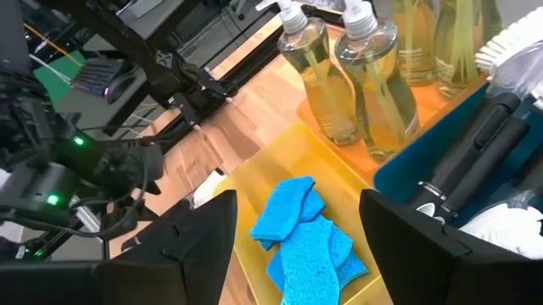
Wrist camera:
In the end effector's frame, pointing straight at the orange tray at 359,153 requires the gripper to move down.
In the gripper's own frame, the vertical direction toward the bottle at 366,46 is up.
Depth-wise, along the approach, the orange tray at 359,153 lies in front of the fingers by 303 millimeters.
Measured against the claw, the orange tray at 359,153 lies right.
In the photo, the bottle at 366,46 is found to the right of the gripper.
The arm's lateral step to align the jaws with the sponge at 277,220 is 7 millimeters left.
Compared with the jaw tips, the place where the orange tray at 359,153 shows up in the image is higher.
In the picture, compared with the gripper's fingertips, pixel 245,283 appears lower.
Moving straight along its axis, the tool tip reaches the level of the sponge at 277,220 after 215 millimeters.
